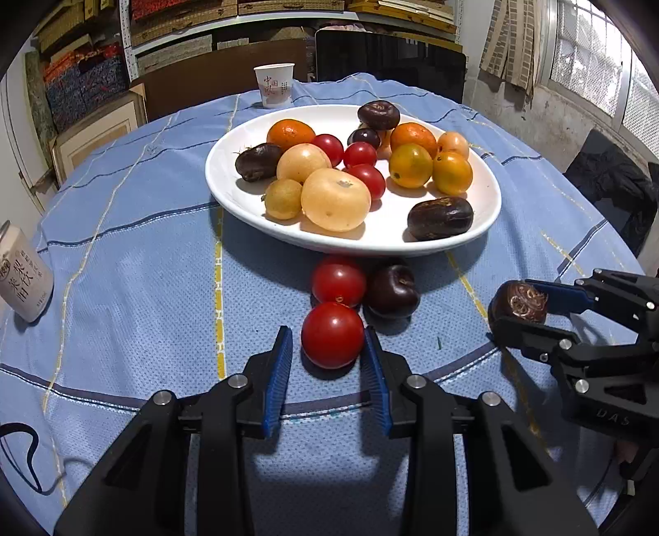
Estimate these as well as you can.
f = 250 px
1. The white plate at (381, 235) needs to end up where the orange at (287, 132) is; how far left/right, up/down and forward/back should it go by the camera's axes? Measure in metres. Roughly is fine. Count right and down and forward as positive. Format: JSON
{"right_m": -0.07, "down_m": -0.09, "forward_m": 0.03}
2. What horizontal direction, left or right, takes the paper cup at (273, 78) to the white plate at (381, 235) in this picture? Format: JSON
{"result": "right"}
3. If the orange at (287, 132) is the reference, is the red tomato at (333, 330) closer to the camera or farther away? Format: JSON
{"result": "closer"}
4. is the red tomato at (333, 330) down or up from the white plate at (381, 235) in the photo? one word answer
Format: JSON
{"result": "down"}
